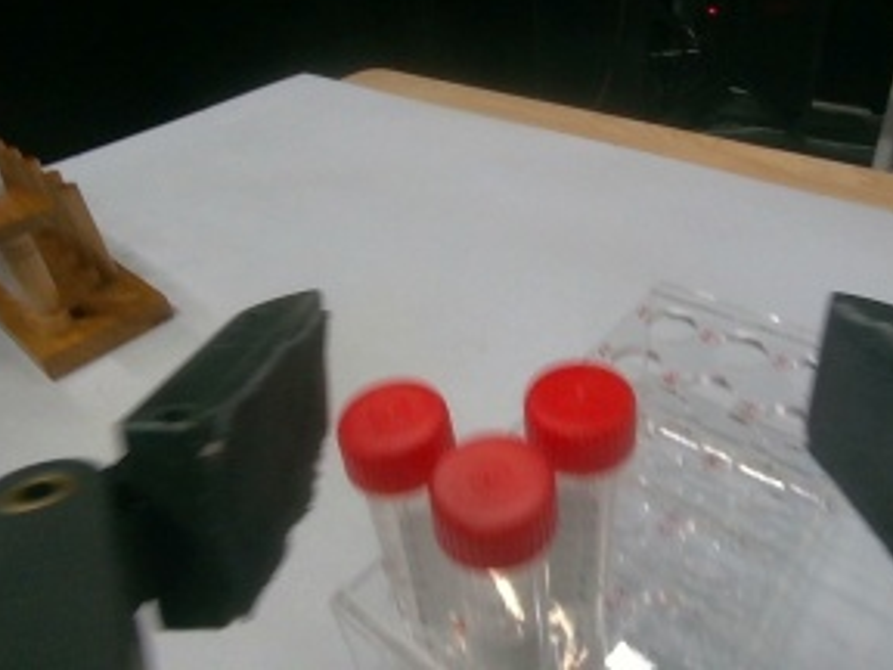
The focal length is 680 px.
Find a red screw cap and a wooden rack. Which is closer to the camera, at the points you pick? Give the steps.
Red screw cap: pixel (395, 423), depth ≈ 12.2 cm
Wooden rack: pixel (106, 305), depth ≈ 36.6 cm
Depths: 12.2 < 36.6
Closer to the camera: red screw cap
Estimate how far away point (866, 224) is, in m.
0.403
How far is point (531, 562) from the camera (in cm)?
11.0
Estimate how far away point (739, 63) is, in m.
2.123
